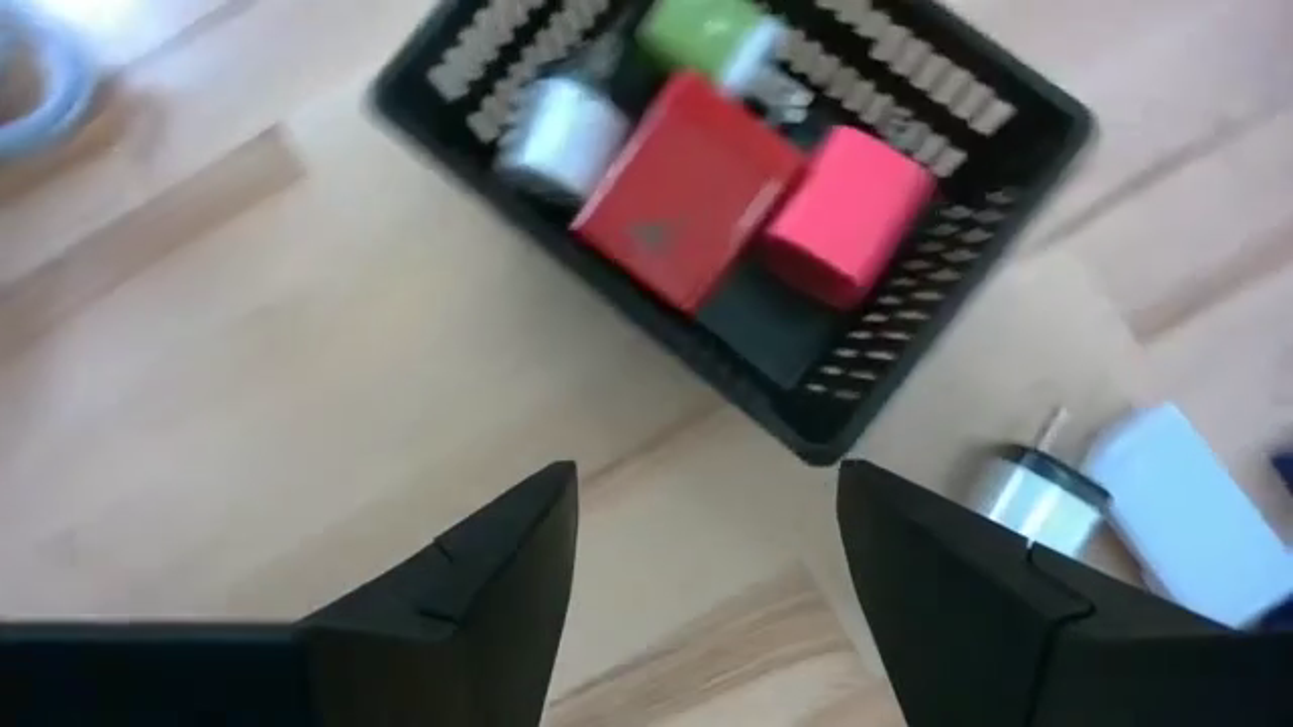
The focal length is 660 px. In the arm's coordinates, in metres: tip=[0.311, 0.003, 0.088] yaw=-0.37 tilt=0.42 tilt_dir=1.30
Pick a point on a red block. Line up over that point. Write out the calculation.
Red block: at (687, 186)
Where the gripper would land: (700, 449)
Offset right in the image ≈ -0.003 m
Offset up in the image ≈ 0.075 m
Image right, in the arm's axes = (cos(yaw), sin(yaw)) = (cos(-0.37), sin(-0.37)) = (0.932, -0.362)
Image up, in the arm's axes = (-sin(yaw), cos(yaw)) = (0.362, 0.932)
Move = offset right × image right + offset up × image up = -0.003 × (0.932, -0.362) + 0.075 × (0.362, 0.932) = (0.024, 0.071) m
Target = tip + move = (0.311, 0.003) + (0.024, 0.071) = (0.335, 0.074) m
Distance to move = √(0.024² + 0.071²) = 0.075 m
Already lined up (within 0.02 m)? 0.075 ≥ 0.02, so no
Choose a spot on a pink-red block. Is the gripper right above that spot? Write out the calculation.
Pink-red block: at (849, 213)
Where the gripper would land: (700, 449)
Offset right in the image ≈ 0.041 m
Offset up in the image ≈ 0.066 m
Image right, in the arm's axes = (cos(yaw), sin(yaw)) = (cos(-0.37), sin(-0.37)) = (0.932, -0.362)
Image up, in the arm's axes = (-sin(yaw), cos(yaw)) = (0.362, 0.932)
Move = offset right × image right + offset up × image up = 0.041 × (0.932, -0.362) + 0.066 × (0.362, 0.932) = (0.062, 0.047) m
Target = tip + move = (0.311, 0.003) + (0.062, 0.047) = (0.373, 0.050) m
Distance to move = √(0.062² + 0.047²) = 0.078 m
Lined up (within 0.02 m)? 0.078 ≥ 0.02, so no
